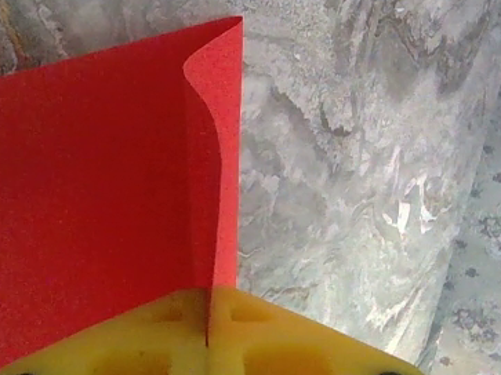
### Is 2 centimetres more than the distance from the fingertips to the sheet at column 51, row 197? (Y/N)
N

